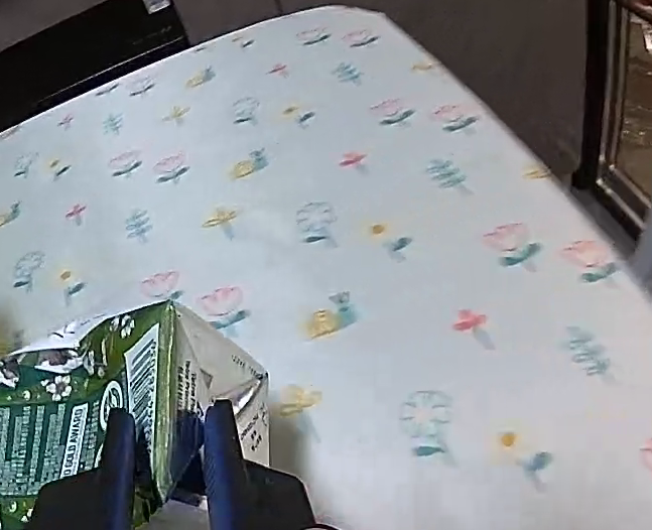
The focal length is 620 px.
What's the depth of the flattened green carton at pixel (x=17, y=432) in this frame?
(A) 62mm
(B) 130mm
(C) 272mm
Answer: (B)
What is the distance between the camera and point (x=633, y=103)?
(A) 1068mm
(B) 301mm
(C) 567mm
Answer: (A)
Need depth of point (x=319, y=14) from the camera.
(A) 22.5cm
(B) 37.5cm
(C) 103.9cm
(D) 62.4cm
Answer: (B)
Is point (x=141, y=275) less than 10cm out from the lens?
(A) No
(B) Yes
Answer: (A)
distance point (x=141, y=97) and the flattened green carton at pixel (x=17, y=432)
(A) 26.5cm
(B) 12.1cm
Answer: (A)
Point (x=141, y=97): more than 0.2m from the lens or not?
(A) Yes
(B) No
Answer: (A)
